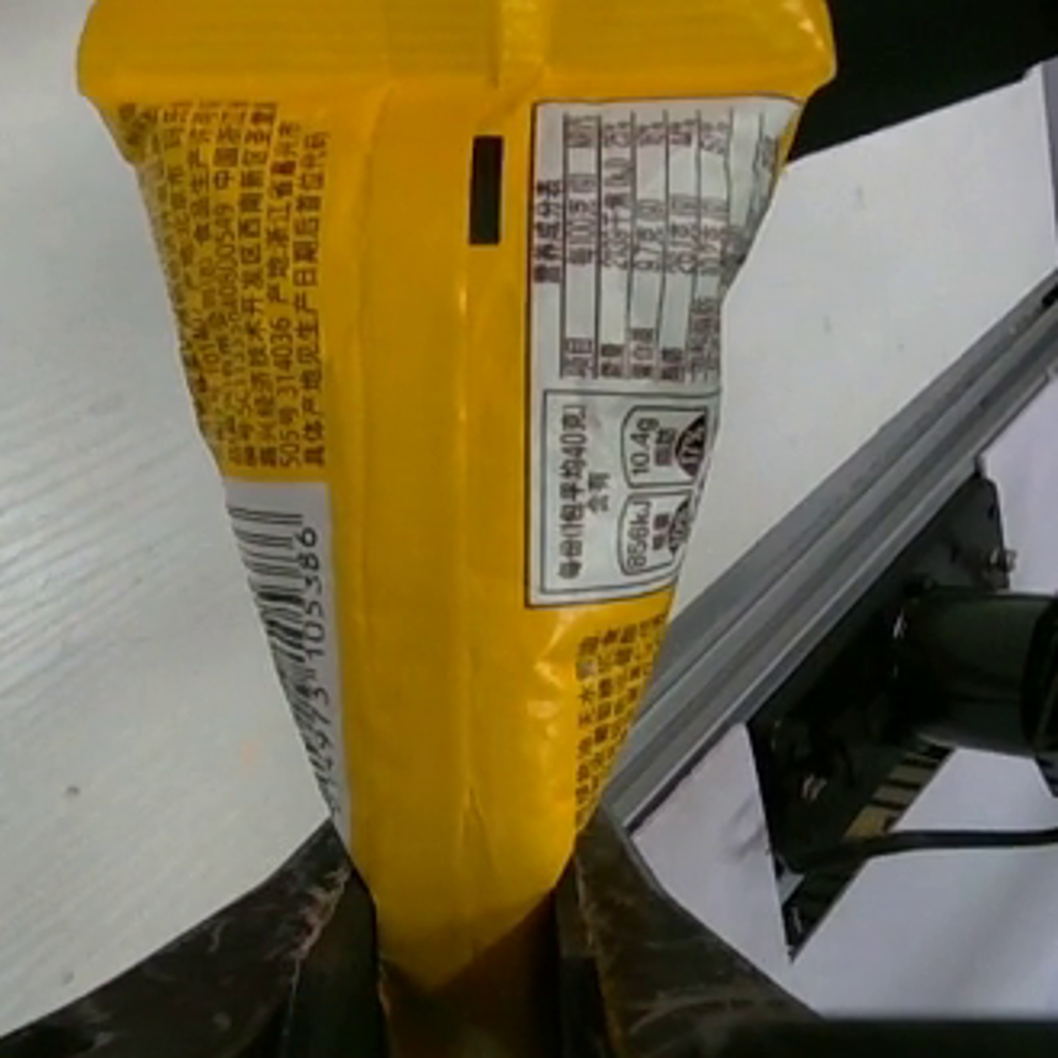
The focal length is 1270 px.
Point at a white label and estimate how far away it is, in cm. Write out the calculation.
Pixel: (654, 188)
Opposite edges: (657, 585), (664, 100)
Span in pixels = sqrt((664 - 657)**2 + (585 - 100)**2) = 485 px
Actual span ~ 3.9 cm
Depth = focal length * actual span / span in pixels = 1270 * 3.9 / 485 = 10.2 cm
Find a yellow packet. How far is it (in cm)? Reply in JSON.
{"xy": [455, 149], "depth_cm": 10.1}
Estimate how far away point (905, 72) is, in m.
0.144
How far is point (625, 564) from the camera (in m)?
0.108
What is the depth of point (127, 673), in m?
0.252
